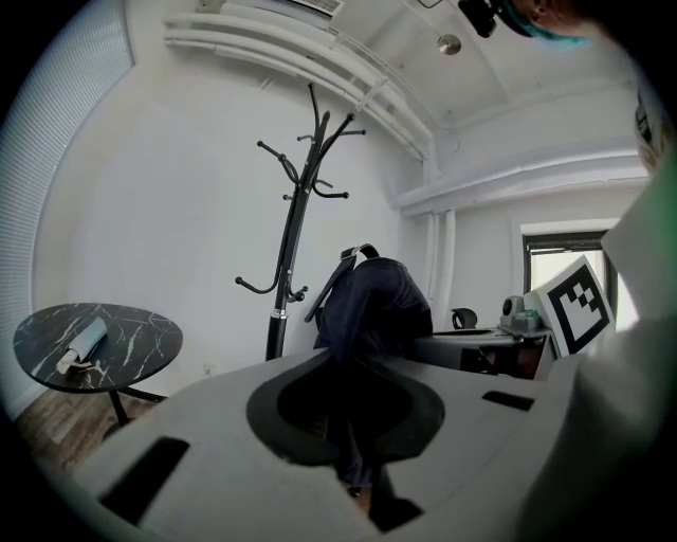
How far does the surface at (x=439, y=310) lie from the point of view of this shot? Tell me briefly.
Around 126.0 cm.
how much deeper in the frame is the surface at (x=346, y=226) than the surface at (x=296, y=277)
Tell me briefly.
It's 21.2 cm farther away.
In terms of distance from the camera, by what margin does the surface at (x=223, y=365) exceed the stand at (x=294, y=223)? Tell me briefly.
It's 37.2 cm deeper.
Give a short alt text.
Wrist-camera view of a white room with furniture
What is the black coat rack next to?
The coat rack is next to a dark piece of clothing or fabric.
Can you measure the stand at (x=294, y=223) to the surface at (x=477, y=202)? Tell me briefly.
154.8 cm
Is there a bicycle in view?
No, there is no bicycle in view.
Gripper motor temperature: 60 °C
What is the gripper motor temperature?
The gripper motor temperature is 60 °C.
